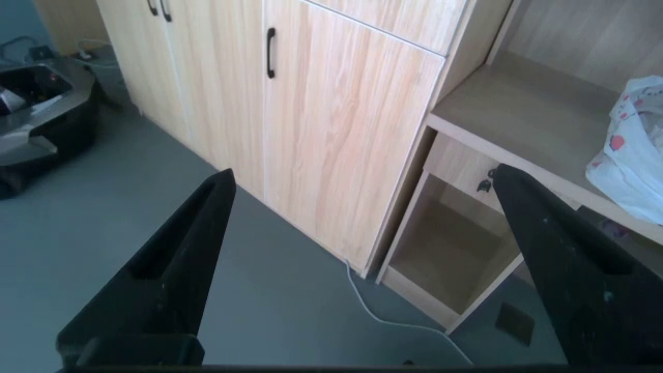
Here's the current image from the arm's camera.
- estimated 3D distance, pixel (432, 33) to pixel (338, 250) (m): 0.679
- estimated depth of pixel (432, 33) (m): 0.568
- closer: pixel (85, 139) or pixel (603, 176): pixel (603, 176)
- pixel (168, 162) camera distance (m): 1.274
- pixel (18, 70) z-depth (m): 1.195
